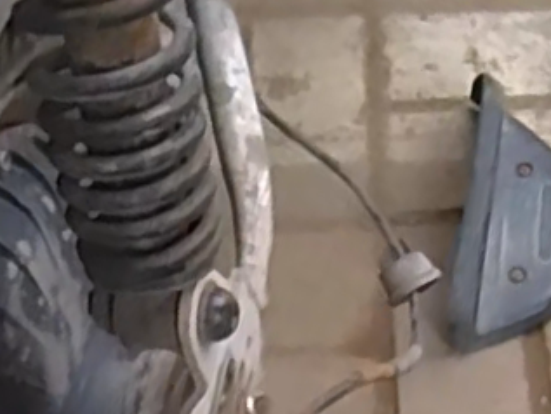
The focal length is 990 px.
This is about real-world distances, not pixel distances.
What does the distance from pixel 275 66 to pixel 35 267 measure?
1.483 ft

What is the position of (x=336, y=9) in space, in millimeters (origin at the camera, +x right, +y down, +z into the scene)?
(50, -155, 806)

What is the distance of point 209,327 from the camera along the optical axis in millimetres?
300

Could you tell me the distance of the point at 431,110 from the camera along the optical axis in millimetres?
740

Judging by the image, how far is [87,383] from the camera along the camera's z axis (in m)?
0.376

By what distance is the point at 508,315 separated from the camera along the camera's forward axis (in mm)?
624

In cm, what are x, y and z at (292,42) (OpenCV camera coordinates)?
(1.5, -12.4, 78.2)

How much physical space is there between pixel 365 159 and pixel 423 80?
0.276 feet

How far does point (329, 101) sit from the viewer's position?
2.470 ft

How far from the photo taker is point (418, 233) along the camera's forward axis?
680 mm

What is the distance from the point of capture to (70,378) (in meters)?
0.362

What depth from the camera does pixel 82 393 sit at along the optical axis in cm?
37.1

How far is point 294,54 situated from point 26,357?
48.4 cm

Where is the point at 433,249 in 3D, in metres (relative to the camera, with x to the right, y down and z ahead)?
(0.108, 0.029, 0.673)

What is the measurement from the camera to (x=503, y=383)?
61.8 cm
